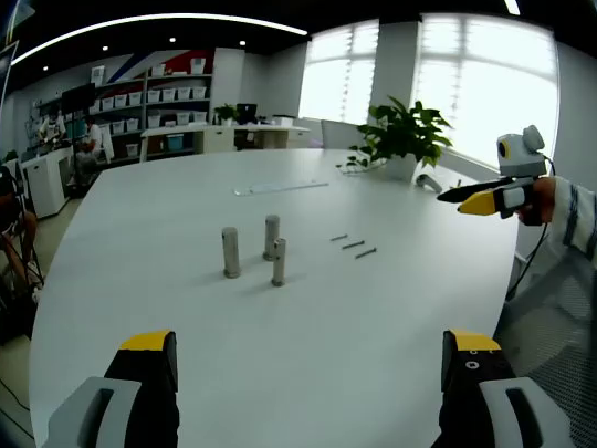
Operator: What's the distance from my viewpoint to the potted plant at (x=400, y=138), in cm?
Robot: 85.3 cm.
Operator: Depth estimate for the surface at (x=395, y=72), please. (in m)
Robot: 2.317 m.
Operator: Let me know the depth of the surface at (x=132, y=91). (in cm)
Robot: 352.0 cm.
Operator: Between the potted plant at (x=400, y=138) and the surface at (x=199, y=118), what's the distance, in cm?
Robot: 485.0 cm.
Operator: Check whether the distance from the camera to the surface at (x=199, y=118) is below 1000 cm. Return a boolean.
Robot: True
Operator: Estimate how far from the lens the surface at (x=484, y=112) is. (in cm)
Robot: 161.1 cm.
